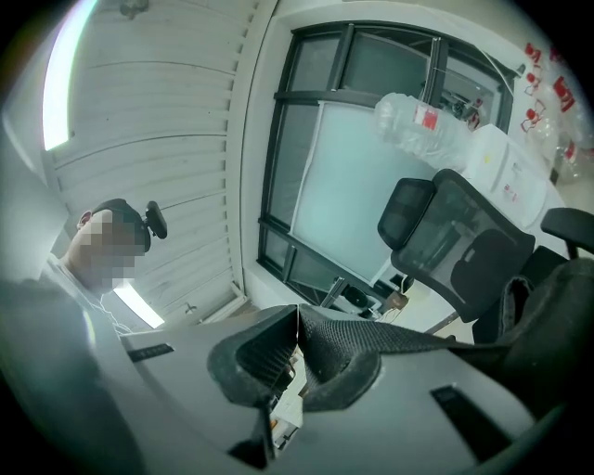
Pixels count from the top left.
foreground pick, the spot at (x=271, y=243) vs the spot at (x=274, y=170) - the spot at (x=274, y=170)
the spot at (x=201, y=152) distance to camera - 1.26 metres
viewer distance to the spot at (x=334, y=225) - 1.56 metres
